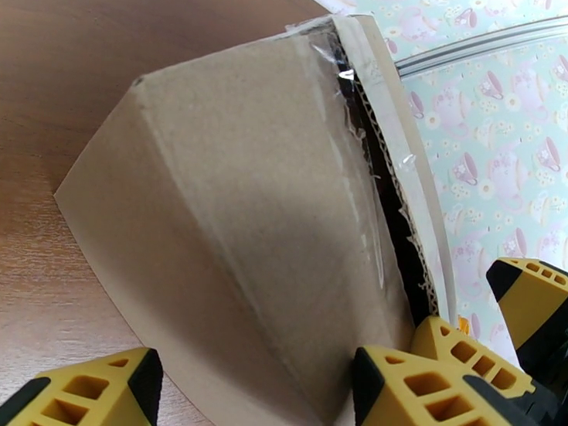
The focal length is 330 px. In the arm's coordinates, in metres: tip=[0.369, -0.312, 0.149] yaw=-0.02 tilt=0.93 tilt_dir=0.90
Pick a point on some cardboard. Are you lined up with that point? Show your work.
Cardboard: at (219, 204)
Going straight down, the gripper lands at: (266, 359)
Gap right in the image ≈ -0.022 m
Gap up in the image ≈ 0.044 m
Image right, in the arm's axes = (cos(yaw), sin(yaw)) = (cos(-0.02), sin(-0.02)) = (1.000, -0.020)
Image up, in the arm's axes = (-sin(yaw), cos(yaw)) = (0.020, 1.000)
Move = gap right × image right + gap up × image up = -0.022 × (1.000, -0.020) + 0.044 × (0.020, 1.000) = (-0.021, 0.044) m
Target = tip + move = (0.369, -0.312) + (-0.021, 0.044) = (0.348, -0.268) m
Distance to move = √((-0.021)² + 0.044²) = 0.049 m
Lined up (within 0.02 m)? 0.049 ≥ 0.02, so no
